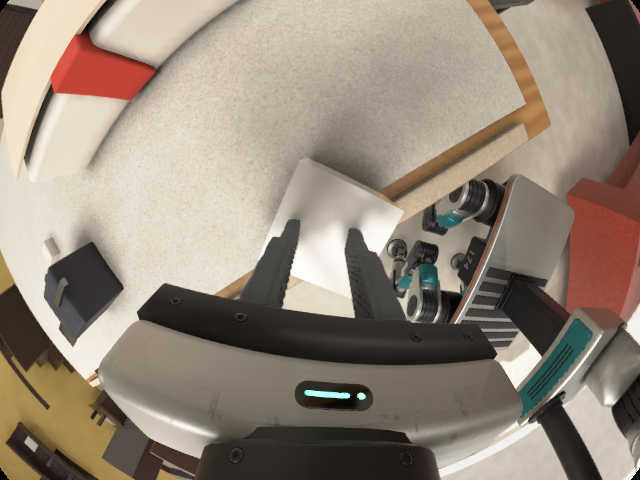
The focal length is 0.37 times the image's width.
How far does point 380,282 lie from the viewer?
0.407 feet

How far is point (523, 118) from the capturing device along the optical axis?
23.8 cm

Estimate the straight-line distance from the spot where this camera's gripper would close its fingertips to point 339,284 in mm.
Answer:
52

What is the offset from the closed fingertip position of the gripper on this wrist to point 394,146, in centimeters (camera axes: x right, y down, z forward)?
(8.7, -10.9, 5.1)

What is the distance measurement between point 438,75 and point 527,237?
50.7 cm

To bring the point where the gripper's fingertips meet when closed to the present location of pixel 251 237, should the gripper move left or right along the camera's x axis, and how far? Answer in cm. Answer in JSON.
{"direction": "left", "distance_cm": 9.3}

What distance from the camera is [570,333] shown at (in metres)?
0.21

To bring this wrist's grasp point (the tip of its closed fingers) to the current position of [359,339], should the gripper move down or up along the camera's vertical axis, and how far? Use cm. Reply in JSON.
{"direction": "down", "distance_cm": 3.4}

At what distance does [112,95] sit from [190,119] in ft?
0.40

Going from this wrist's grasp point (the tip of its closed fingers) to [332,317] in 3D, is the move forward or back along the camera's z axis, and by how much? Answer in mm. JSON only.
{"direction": "back", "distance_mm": 131}

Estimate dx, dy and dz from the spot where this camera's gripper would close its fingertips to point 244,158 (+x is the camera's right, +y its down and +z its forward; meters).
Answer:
(-0.095, -0.096, 0.059)

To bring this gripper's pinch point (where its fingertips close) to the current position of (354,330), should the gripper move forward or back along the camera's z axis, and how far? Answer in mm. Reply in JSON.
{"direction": "back", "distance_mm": 136}

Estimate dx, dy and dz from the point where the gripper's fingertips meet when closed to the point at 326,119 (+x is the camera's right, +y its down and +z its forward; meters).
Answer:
(0.005, -0.137, 0.042)

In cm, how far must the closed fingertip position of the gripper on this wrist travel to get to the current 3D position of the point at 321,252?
1.6

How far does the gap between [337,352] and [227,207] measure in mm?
270

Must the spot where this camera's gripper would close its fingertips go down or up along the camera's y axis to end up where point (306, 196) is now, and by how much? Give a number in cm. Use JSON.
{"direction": "up", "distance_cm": 3.3}

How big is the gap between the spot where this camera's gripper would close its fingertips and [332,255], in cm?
2.1

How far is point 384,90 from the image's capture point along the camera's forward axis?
0.770ft

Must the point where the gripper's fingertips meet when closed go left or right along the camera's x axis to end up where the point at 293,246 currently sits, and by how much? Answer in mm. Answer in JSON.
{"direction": "left", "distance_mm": 20}

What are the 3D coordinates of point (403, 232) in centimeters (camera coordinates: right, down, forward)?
(39.3, -3.5, 106.7)
